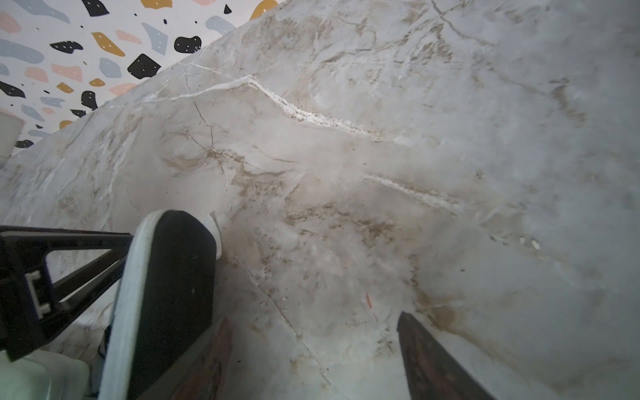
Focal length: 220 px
the point at (x=477, y=50) to the point at (x=101, y=16) dist (metres)	0.50
the point at (x=95, y=22) compared to the point at (x=247, y=335), nearer	point at (x=247, y=335)
range to the point at (x=111, y=109) (metres)	0.40
the point at (x=230, y=92) depth estimate (metres)	0.28
the point at (x=477, y=50) observed depth (metres)	0.18
